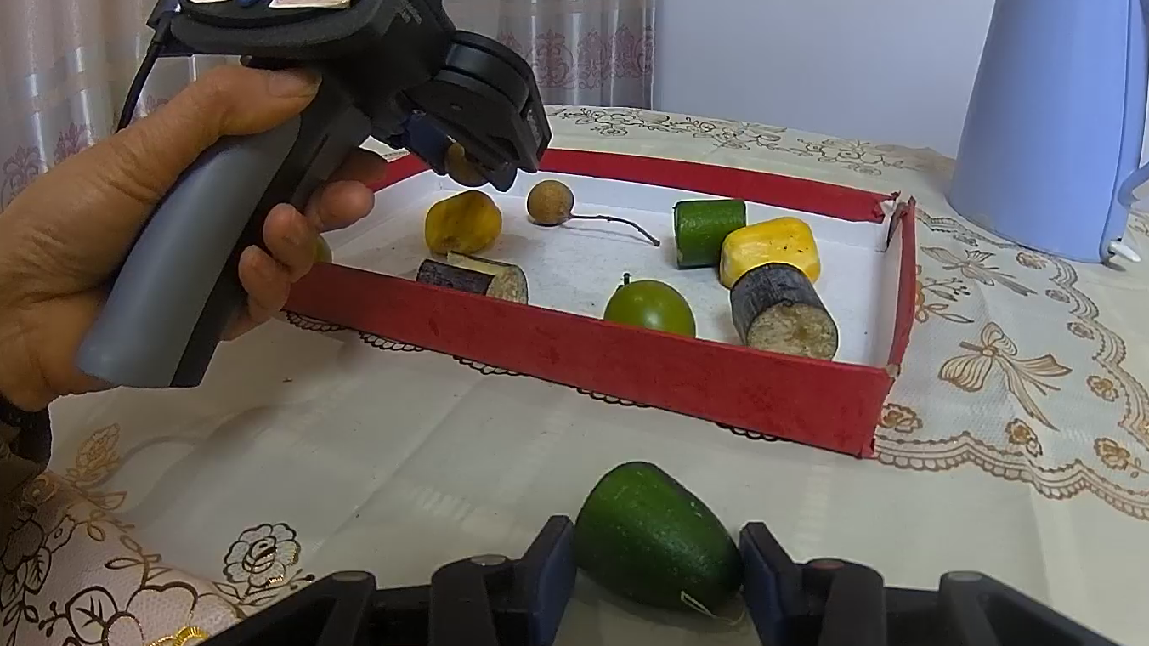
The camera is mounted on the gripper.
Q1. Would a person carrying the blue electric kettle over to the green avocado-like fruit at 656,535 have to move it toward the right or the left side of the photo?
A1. Left.

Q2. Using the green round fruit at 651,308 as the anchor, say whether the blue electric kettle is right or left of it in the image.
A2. Right.

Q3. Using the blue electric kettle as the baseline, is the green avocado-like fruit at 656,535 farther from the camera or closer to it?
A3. Closer.

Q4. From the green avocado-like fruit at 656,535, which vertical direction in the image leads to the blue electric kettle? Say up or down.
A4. Up.

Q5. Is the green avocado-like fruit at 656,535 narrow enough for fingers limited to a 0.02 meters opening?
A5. No.

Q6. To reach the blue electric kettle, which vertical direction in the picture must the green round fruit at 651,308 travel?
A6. Up.

